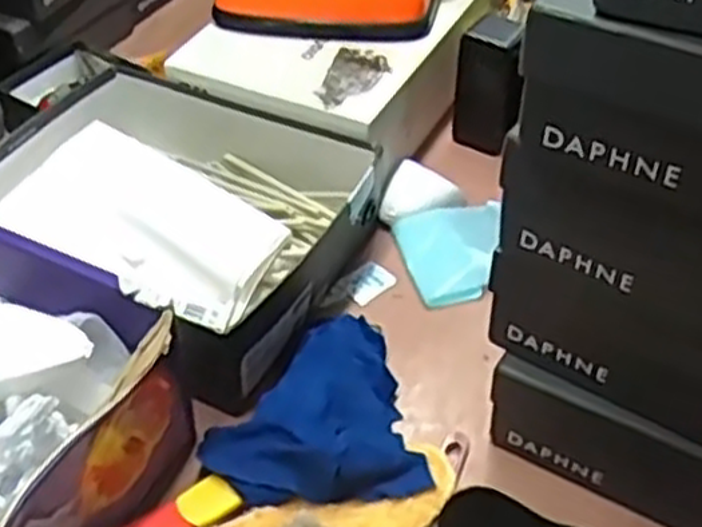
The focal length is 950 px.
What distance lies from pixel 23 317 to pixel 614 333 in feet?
1.274

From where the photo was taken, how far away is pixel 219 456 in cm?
67.9

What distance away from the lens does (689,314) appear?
53.8 centimetres

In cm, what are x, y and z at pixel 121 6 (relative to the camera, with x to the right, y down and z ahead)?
(-26.9, -30.1, 110.1)

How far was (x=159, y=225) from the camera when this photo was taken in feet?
2.714

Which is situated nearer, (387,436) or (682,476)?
(682,476)

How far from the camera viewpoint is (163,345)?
0.615 metres

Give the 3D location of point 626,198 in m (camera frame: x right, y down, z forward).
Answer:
(0.145, -0.034, 0.503)

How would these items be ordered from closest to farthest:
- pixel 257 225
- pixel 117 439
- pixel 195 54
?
pixel 117 439
pixel 257 225
pixel 195 54

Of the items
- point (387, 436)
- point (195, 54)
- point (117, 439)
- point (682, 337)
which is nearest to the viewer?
point (682, 337)

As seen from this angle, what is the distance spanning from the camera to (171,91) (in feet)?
2.932

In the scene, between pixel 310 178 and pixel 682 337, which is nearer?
pixel 682 337

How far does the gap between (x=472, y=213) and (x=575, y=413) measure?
11.00 inches

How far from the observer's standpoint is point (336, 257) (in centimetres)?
86.2

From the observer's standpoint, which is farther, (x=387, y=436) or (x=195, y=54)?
(x=195, y=54)

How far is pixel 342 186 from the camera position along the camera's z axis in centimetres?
87.0

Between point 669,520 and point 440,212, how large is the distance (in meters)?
0.346

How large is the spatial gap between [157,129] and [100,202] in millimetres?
112

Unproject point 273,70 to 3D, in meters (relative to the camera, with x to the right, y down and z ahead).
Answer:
(-0.072, -0.179, 0.878)

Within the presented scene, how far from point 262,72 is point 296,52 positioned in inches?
1.55

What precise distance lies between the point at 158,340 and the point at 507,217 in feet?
0.773

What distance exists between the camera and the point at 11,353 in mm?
622

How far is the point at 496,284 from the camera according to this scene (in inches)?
24.83
